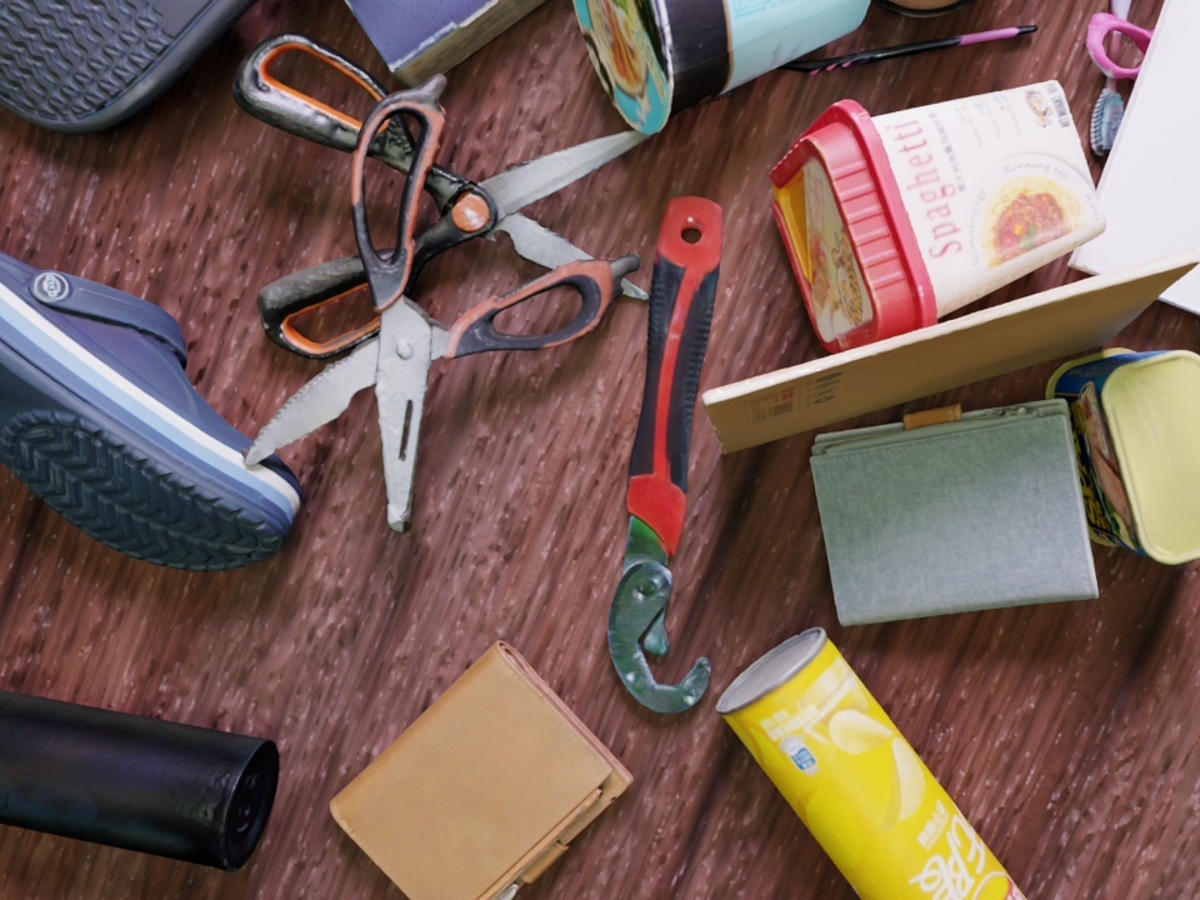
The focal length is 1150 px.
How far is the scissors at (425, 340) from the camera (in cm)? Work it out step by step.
Edge pixels: (442, 77), (393, 529)
Real size across the view ≈ 22.4 cm
Size in the image = √((442 − 393)² + (529 − 77)²) = 455 px
Distance from the camera = focal length × real size ÷ size in the image = 1150 × 22.4 ÷ 455 = 56.6 cm
